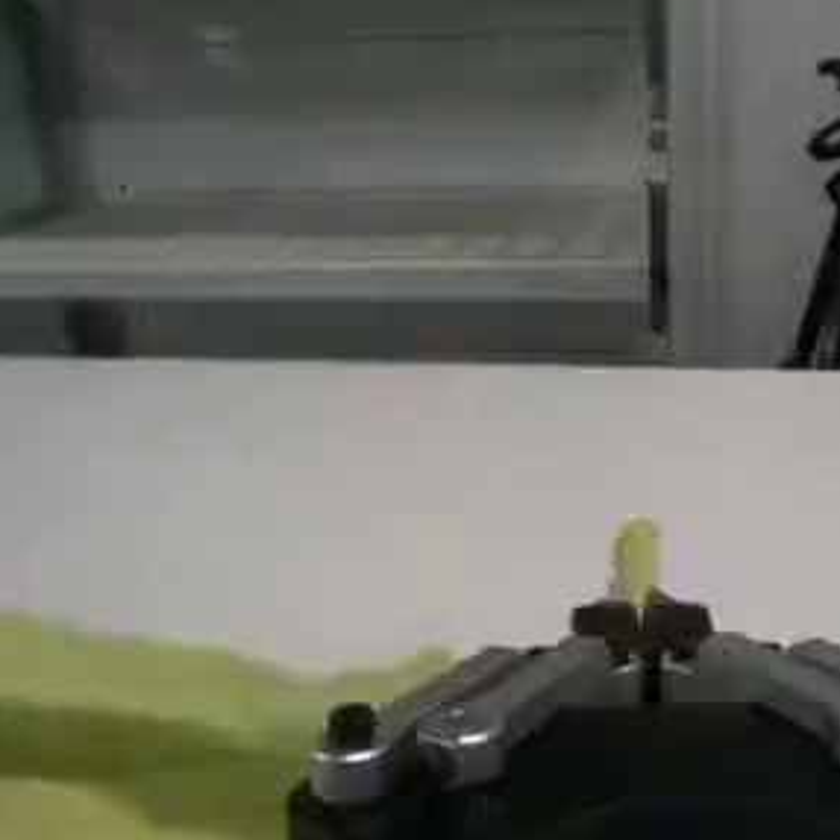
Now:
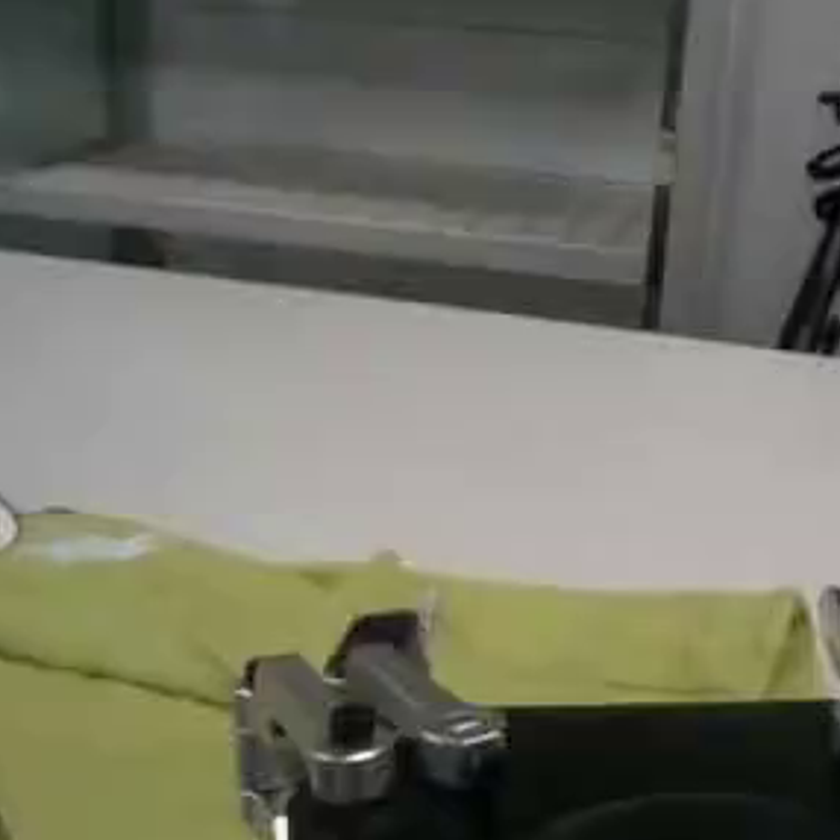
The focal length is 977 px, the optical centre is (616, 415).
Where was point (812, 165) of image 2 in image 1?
[814, 145]
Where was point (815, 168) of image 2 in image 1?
[818, 147]
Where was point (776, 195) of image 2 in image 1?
[779, 182]
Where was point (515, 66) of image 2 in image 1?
[478, 74]
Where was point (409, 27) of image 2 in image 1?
[358, 47]
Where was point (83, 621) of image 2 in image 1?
out of view
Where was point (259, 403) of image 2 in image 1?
[196, 529]
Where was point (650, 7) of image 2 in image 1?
out of view
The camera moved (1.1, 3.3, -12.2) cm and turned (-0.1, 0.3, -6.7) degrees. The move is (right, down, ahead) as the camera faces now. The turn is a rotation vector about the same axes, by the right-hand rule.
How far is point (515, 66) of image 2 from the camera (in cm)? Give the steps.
Match in image 1: (478, 74)
Lens distortion: small
With the camera's turn undone = (478, 74) rotated by (0.1, -0.3, 6.7) degrees = (514, 58)
Disparity in y = 58 - 66 = -8 px, too small to triangulate
Estimated depth ≈ 141.8 cm
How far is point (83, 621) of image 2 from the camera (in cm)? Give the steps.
Match in image 1: out of view, so can't triangulate
Estimated depth ≈ 34.4 cm
